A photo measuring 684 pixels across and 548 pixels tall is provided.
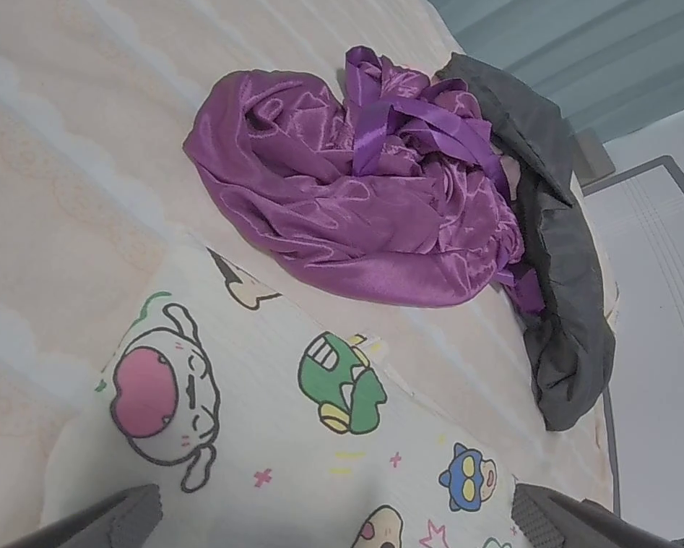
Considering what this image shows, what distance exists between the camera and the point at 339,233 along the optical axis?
19.7 centimetres

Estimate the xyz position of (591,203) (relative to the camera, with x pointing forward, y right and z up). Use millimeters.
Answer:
(1193, 891, 267)

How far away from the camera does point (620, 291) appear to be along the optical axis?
90.1 centimetres

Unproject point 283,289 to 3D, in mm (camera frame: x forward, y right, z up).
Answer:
(187, -29, -8)

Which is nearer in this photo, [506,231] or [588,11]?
[506,231]

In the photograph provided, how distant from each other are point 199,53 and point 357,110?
104mm

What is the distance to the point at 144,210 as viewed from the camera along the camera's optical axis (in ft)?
0.481

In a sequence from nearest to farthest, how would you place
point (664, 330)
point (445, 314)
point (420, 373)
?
1. point (420, 373)
2. point (445, 314)
3. point (664, 330)

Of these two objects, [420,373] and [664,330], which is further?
[664,330]

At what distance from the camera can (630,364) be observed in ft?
2.477

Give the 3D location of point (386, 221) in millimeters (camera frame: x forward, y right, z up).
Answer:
(233, 27, 33)

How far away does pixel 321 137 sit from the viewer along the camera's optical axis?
0.216m

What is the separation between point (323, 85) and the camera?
236 millimetres

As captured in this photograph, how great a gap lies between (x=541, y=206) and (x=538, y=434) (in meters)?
0.258

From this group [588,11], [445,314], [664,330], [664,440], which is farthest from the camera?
[588,11]

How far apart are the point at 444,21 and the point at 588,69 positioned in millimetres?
599

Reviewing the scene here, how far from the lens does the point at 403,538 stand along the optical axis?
144 mm

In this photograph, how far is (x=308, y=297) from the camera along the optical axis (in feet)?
0.648

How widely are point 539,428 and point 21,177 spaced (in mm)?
502

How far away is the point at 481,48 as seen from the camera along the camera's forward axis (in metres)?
1.263

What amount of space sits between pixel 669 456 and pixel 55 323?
3.157 ft

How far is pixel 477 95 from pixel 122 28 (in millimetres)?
318
